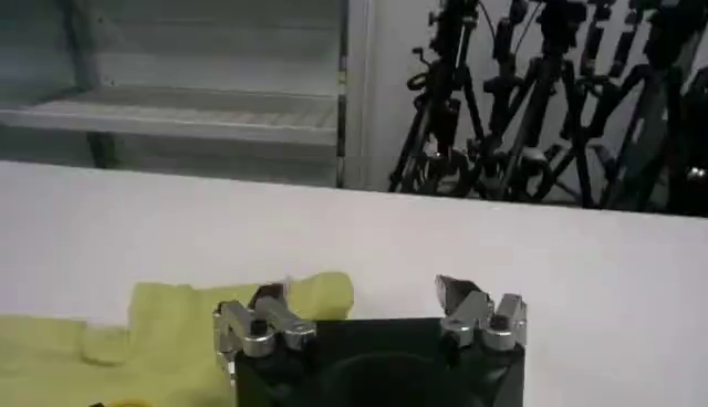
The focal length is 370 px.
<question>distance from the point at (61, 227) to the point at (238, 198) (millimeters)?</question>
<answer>163 millimeters</answer>
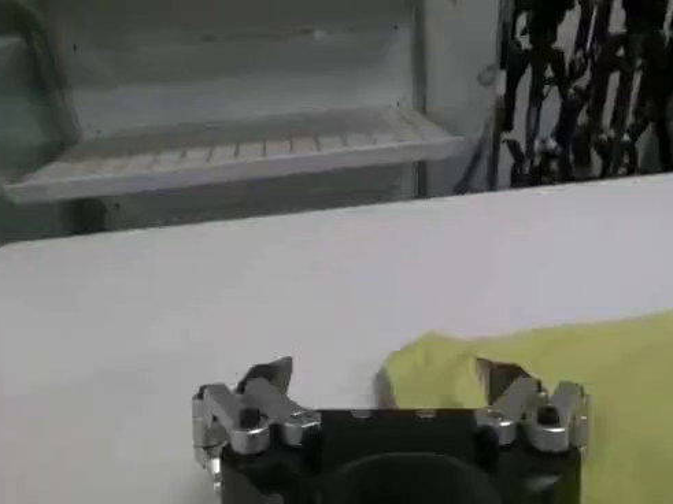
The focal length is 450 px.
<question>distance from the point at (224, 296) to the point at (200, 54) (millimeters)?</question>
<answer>967 millimeters</answer>
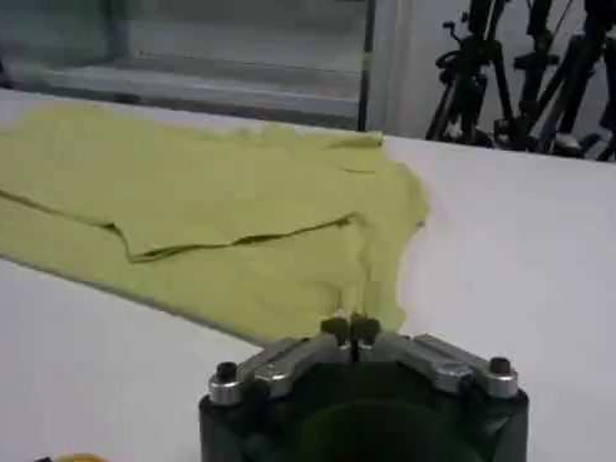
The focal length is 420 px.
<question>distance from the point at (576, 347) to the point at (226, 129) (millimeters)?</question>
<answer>463 millimeters</answer>
